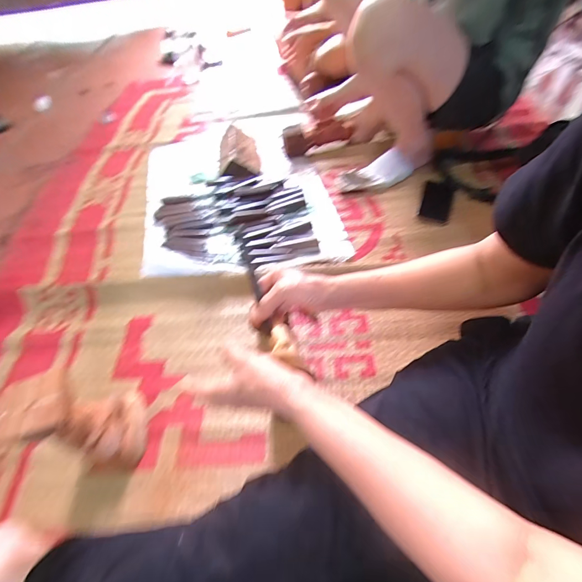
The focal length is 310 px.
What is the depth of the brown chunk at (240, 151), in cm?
92.2
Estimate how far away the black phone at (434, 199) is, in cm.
79.3
